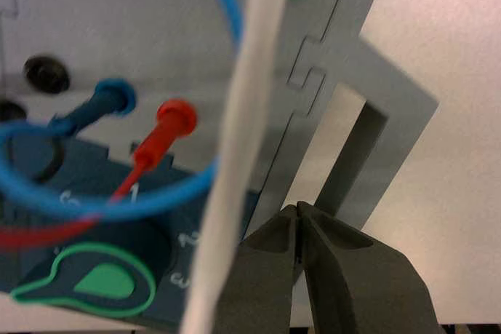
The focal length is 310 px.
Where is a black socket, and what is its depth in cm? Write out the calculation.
Location: (46, 73)
Edge pixels: (24, 74), (69, 74)
Apparent size = 69 - 24 = 45 px
Physical size ≈ 1.7 cm
Depth = focal length · physical size / apparent size = 310 · 1.7 / 45 = 11.7 cm
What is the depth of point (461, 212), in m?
0.242
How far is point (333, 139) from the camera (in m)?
0.215
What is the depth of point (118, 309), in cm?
13.8
